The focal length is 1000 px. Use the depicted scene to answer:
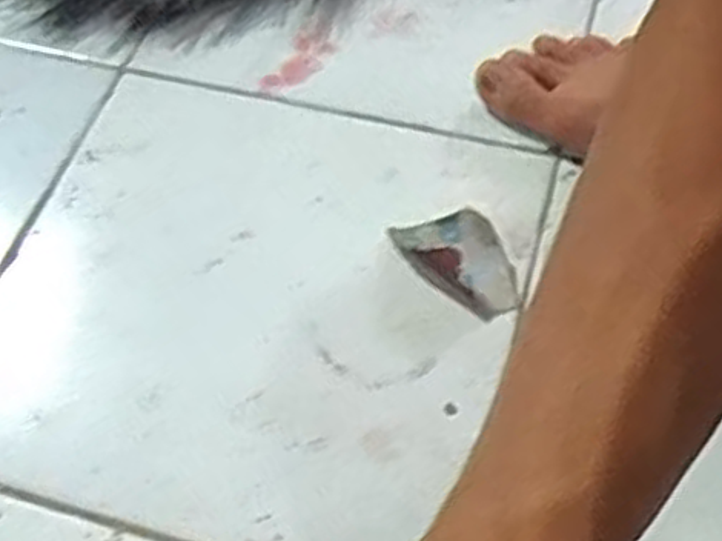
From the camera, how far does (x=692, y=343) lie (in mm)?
298

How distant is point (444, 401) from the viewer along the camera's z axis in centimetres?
52.9

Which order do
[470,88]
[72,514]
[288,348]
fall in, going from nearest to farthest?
[72,514], [288,348], [470,88]

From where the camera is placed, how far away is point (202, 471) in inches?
19.94

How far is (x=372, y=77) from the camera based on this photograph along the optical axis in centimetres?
67.3

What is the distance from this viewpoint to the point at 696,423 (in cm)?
30.4

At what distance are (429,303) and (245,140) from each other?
0.17 metres

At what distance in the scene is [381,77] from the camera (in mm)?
672

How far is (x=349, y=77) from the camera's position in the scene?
674mm

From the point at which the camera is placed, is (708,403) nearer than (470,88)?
Yes

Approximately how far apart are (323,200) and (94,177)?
0.14 metres

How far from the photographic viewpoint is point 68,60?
0.68 m

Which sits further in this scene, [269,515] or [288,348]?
[288,348]

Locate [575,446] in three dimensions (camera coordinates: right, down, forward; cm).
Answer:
(5.9, 4.9, 28.1)

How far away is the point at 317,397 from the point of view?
531 mm

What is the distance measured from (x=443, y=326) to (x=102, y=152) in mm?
248

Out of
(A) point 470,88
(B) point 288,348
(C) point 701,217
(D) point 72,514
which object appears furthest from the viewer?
(A) point 470,88

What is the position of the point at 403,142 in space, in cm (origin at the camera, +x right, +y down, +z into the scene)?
(2.6, -8.2, 63.6)

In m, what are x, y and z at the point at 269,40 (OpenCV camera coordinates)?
(-0.064, -0.160, 0.691)

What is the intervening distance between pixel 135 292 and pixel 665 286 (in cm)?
35.1

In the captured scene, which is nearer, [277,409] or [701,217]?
[701,217]

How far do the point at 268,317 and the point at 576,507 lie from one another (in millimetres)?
311

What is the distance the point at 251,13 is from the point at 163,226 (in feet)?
0.63
